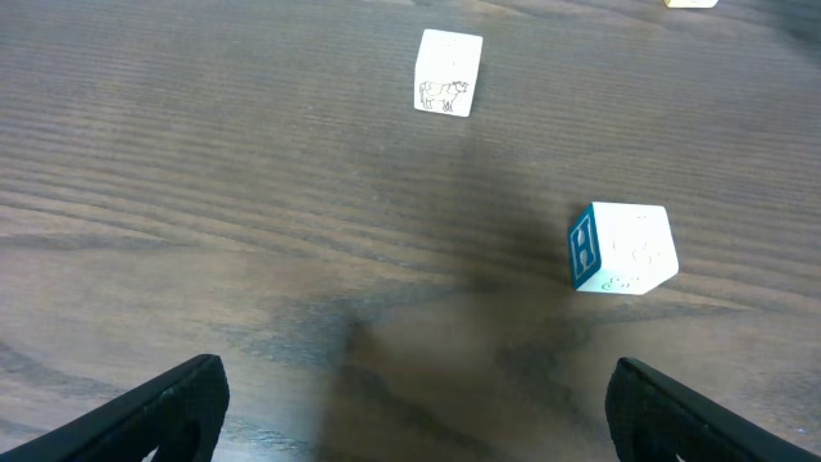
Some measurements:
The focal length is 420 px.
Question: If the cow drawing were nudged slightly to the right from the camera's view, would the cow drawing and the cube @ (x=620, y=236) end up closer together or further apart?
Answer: Closer together

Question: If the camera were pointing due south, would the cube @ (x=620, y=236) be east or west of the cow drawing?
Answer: West

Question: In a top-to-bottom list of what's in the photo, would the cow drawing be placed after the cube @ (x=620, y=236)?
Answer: No

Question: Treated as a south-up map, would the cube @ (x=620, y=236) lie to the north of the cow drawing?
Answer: Yes

